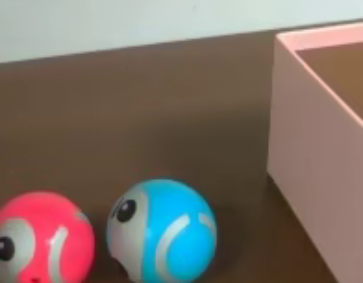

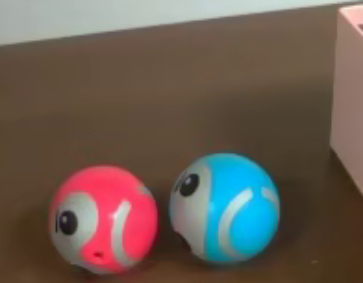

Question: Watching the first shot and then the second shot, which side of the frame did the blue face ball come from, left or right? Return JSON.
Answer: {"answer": "left"}

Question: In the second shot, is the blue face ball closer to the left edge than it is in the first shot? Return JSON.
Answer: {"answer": "no"}

